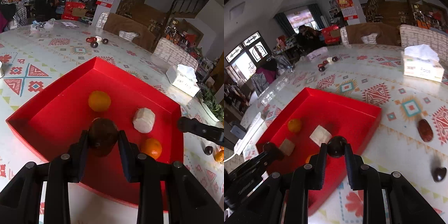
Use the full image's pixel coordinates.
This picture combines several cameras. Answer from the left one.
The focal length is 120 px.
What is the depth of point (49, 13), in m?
2.394
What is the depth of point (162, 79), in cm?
40.5
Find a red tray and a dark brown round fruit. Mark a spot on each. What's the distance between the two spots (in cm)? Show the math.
Red tray: pixel (57, 95), depth: about 19.5 cm
Dark brown round fruit: pixel (102, 136), depth: about 10.1 cm
Offset across the image: about 8.8 cm
Depth offset = 19.5 - 10.1 = 9.4 cm
Straight-line distance = sqrt(offset across the image^2 + depth offset^2) = sqrt(8.8^2 + 9.4^2) = 12.9 cm
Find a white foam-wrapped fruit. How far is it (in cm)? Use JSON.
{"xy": [143, 120], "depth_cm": 18.0}
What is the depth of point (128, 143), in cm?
9.4
